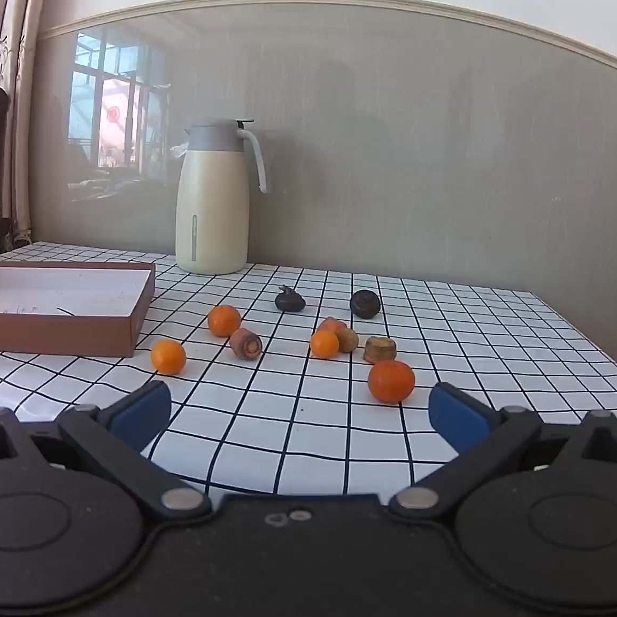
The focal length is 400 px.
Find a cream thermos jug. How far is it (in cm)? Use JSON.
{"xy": [211, 223], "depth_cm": 66.2}
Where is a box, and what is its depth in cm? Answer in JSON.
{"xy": [86, 302], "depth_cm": 50.8}
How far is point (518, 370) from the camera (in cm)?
41.9
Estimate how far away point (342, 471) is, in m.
0.262
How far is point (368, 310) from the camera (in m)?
0.547
